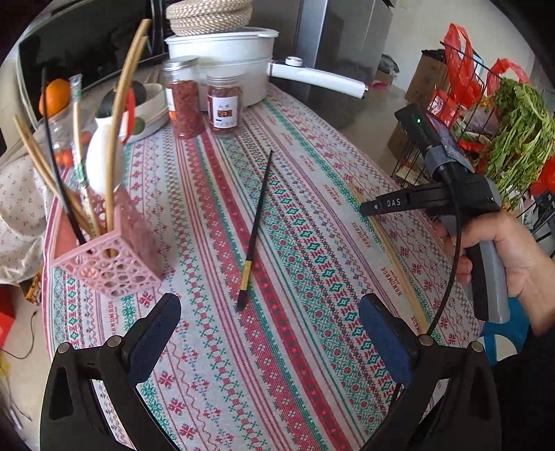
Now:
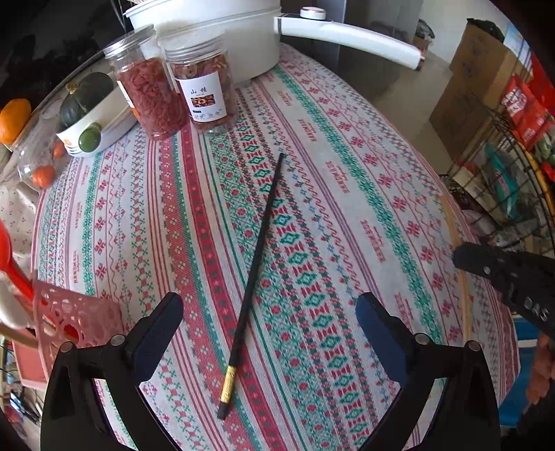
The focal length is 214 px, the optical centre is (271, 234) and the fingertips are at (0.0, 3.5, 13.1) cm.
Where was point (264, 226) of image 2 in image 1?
[264, 186]
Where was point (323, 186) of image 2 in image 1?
[298, 167]
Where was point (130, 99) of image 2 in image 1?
[173, 103]
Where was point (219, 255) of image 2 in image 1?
[236, 199]
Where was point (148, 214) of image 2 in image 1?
[181, 179]
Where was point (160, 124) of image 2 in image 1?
[188, 127]
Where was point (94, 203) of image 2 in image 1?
[129, 174]
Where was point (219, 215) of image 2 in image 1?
[234, 179]
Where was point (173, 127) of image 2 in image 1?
[195, 131]
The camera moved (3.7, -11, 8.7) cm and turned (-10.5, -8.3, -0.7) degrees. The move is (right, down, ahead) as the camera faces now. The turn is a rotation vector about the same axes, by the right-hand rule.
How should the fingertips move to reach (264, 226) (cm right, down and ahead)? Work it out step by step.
Match in image 1: (264, 186)
Lens distortion: small
Without the rotation = (264, 186) rotated by (10.5, 8.3, 0.7) degrees = (297, 142)
Parallax in y = 142 − 226 = -84 px
Pixels from centre = 142 − 234 = -92 px
Depth = (focal length × move down − pixels from centre × move ahead) ÷ parallax = (214 × (-11) − (-92) × 8.7) ÷ (-84) = (-2354 − (-800.4)) ÷ (-84) = -1553.6 ÷ (-84) = 18.5 cm
Right of the camera = (x − centre x) × depth ÷ focal length = (264 − 271) × 18.5 ÷ 214 = -0.6 cm
Down from the camera = (y − centre y) × depth ÷ focal length = (226 − 234) × 18.5 ÷ 214 = -0.7 cm
Offset = (right, down, depth) − fingertips = (-0.6, -0.7, 18.5) − (0.0, 3.5, 13.1) = (-0.6, -4.2, 5.4) cm
Is that point where the fingertips would close? no
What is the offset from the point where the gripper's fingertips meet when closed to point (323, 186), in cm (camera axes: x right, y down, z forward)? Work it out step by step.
Match in image 1: (298, 167)
Lens distortion: small
Without the rotation = (298, 167) rotated by (10.5, 8.3, 0.7) degrees = (335, 118)
Parallax in y = 118 − 186 = -68 px
Pixels from centre = 118 − 234 = -116 px
Depth = (focal length × move down − pixels from centre × move ahead) ÷ parallax = (214 × (-11) − (-116) × 8.7) ÷ (-68) = (-2354 − (-1009.2)) ÷ (-68) = -1344.8 ÷ (-68) = 19.8 cm
Right of the camera ≈ 5.0 cm
Down from the camera ≈ -4.5 cm
Offset = (right, down, depth) − fingertips = (5.0, -4.5, 19.8) − (0.0, 3.5, 13.1) = (5.0, -8.0, 6.7) cm
Is that point where the fingertips would close? no
